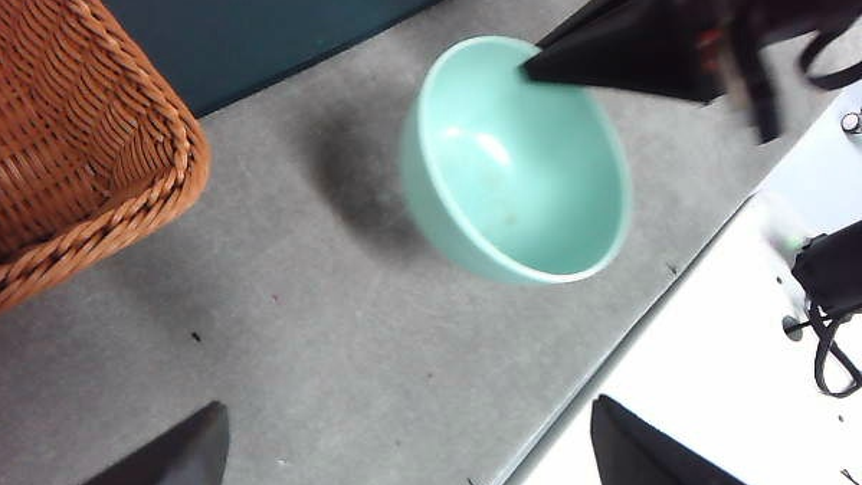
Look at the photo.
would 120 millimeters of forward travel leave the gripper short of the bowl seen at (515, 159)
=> yes
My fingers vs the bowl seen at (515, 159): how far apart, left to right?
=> right 2.3 inches
